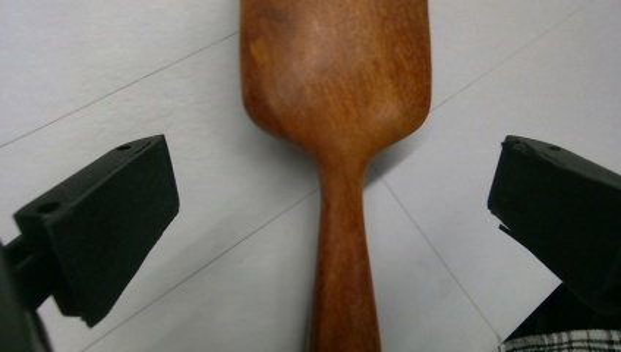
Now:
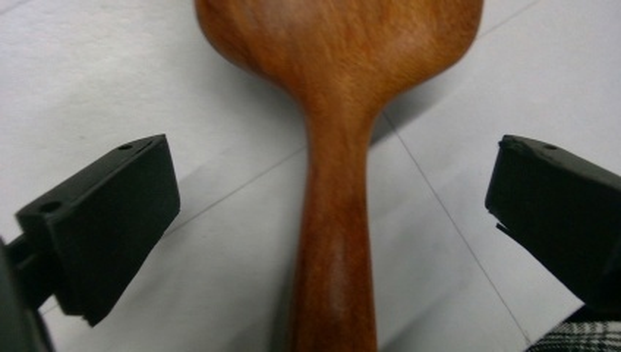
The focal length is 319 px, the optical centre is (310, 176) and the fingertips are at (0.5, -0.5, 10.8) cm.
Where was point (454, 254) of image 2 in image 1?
[433, 269]
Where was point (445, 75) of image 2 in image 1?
[412, 138]
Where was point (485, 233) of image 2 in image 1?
[456, 252]
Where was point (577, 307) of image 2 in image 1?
[535, 309]
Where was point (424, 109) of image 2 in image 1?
[400, 161]
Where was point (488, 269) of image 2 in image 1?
[461, 279]
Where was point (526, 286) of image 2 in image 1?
[492, 293]
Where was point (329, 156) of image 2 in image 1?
[336, 193]
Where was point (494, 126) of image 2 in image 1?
[453, 171]
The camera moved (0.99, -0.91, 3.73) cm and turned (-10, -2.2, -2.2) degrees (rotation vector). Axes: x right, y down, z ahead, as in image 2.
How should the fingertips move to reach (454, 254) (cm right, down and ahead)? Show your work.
Same point in image 1: (433, 269)
Lens distortion: small
With the camera's turn undone = (433, 269) rotated by (10, 2.2, 2.2) degrees = (440, 217)
Shift in y = 217 - 254 = -37 px
Pixels from centre = 217 - 176 = 41 px
Depth = (focal length * move down - pixels from centre * move ahead) / shift = (319 * (-0.91) - 41 * 3.73) / (-37) = (-290.29 - 152.93) / (-37) = -443.22 / (-37) = 12.0 cm
Right of the camera = (x - centre x) * depth / focal length = (454 - 310) * 12.0 / 319 = 5.4 cm
Down from the camera = (y - centre y) * depth / focal length = (254 - 176) * 12.0 / 319 = 2.9 cm
From the fingertips = (right, down, depth) - fingertips = (5.4, 2.9, 12.0) - (0.5, -0.5, 10.8) = (4.9, 3.4, 1.2) cm
Would the fingertips close on that exact spot? no
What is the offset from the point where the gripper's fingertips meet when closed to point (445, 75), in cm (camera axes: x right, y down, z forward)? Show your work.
Same point in image 1: (412, 138)
Lens distortion: small, but there's too little parallax to triangulate reliably
Depth: about 12.2 cm
Right of the camera = (x - centre x) * depth / focal length = (445 - 310) * 12.2 / 319 = 5.2 cm
Down from the camera = (y - centre y) * depth / focal length = (75 - 176) * 12.2 / 319 = -3.9 cm
From the fingertips = (right, down, depth) - fingertips = (5.2, -3.9, 12.2) - (0.5, -0.5, 10.8) = (4.7, -3.4, 1.4) cm
Would the fingertips close on that exact spot? no
